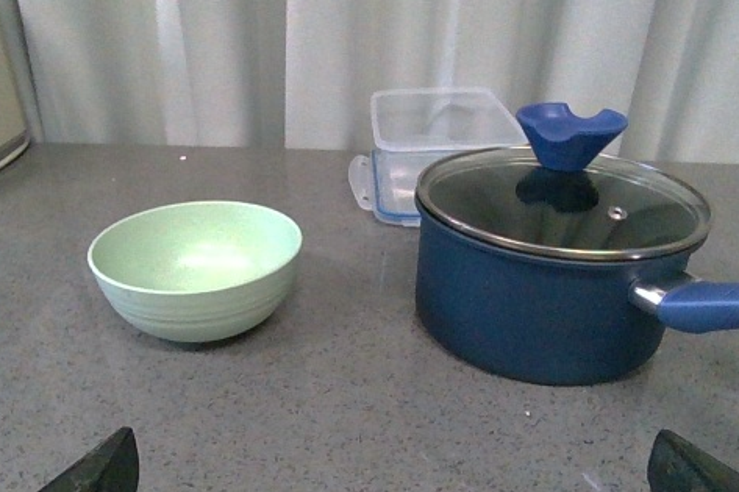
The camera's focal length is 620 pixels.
1. What lateral correction lines the TCP up with the blue knob located at x=572, y=131?
Right: 12.4 cm.
2. How far should the end effector advance along its axis to be level with the blue knob located at x=572, y=131?
26.7 cm.
